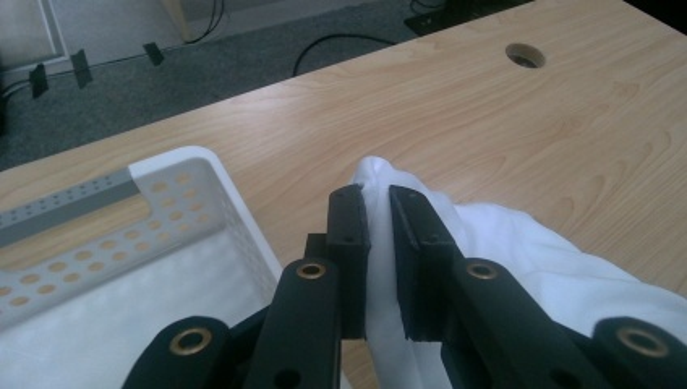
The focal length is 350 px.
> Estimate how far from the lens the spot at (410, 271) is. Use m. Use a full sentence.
The depth of the spot at (410, 271) is 0.079 m.
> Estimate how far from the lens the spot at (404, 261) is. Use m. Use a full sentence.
The depth of the spot at (404, 261) is 0.083 m.
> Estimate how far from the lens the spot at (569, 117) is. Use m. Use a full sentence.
The depth of the spot at (569, 117) is 0.367 m.
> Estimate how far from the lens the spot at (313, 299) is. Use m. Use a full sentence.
The depth of the spot at (313, 299) is 0.063 m.
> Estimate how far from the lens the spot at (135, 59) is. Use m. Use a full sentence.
The depth of the spot at (135, 59) is 1.341 m.
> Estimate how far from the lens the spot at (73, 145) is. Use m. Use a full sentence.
The depth of the spot at (73, 145) is 1.090 m.
